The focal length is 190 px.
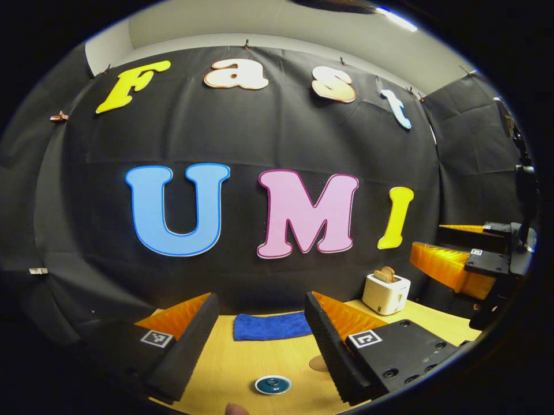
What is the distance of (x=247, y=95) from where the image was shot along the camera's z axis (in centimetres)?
55.4

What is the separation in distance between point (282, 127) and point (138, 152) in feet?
1.592

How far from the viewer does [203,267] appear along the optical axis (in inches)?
20.61

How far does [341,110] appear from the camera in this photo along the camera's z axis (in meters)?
0.621

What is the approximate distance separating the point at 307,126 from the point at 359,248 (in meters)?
0.535

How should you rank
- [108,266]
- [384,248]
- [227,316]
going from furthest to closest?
[384,248] → [227,316] → [108,266]

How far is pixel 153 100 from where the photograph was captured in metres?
0.465

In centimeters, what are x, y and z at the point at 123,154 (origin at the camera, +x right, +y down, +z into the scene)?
(-49.6, -20.8, 42.6)

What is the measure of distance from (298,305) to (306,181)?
0.525 meters

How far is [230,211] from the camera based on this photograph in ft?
1.740

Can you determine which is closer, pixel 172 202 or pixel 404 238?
pixel 172 202

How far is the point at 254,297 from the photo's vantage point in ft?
1.915

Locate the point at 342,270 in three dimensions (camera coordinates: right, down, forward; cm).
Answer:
(25.3, 26.4, 63.3)

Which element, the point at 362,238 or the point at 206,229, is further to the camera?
the point at 362,238

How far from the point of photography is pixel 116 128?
42.2 centimetres

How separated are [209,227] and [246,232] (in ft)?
0.369

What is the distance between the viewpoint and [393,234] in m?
0.659
